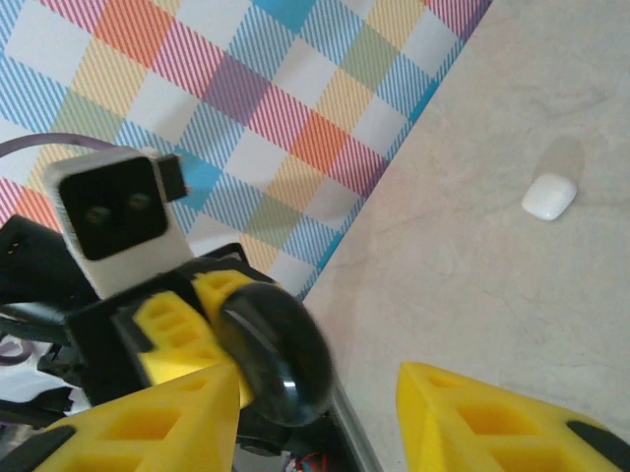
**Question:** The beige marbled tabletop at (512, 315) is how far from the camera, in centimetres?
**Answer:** ~38.3 cm

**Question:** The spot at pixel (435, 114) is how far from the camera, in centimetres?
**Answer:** ~65.3 cm

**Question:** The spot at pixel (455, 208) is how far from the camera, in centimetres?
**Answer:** ~51.5 cm

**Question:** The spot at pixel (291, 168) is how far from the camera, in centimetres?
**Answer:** ~72.5 cm

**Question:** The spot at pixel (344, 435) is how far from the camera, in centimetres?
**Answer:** ~50.5 cm

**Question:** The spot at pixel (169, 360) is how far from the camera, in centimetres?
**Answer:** ~13.0 cm

